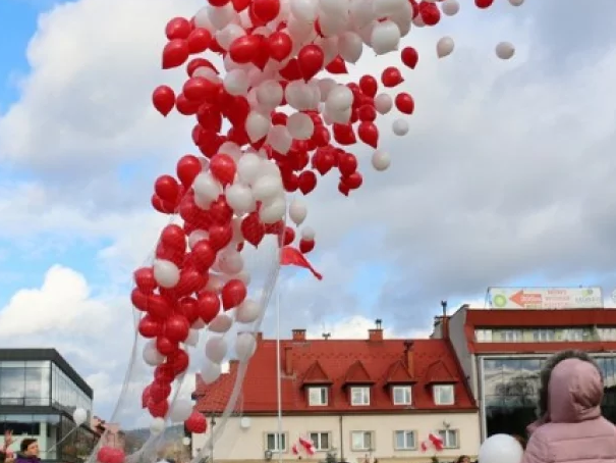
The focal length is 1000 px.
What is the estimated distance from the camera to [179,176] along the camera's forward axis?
6287mm

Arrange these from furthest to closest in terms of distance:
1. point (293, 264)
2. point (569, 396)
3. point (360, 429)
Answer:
point (360, 429) → point (293, 264) → point (569, 396)

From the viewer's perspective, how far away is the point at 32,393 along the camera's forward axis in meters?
56.3

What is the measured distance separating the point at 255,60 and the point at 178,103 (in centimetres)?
62

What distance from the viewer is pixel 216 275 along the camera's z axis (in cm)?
637

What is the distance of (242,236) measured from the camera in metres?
6.32

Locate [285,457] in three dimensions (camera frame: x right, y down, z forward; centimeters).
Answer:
(-120, 1211, 5353)

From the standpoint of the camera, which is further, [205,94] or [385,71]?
[385,71]

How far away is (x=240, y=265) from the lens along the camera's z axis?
21.1ft

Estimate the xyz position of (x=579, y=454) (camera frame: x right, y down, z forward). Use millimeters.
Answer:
(1456, 1199, 5496)

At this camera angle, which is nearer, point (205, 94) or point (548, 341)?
point (205, 94)

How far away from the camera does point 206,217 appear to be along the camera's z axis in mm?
6103

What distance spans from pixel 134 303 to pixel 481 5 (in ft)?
11.2

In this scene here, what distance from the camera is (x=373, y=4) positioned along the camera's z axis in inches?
227

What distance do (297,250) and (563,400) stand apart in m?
2.36

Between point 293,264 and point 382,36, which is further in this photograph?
point 293,264

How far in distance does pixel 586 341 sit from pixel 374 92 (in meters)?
53.2

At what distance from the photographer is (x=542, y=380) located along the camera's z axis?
5877mm

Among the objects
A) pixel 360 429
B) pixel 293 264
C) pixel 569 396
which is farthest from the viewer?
pixel 360 429

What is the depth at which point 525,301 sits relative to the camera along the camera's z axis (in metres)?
62.6

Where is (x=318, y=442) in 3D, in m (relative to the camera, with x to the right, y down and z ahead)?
(0.55, 11.58, 55.08)

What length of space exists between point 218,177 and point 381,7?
1.35m

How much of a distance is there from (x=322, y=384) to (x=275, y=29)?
51.1m
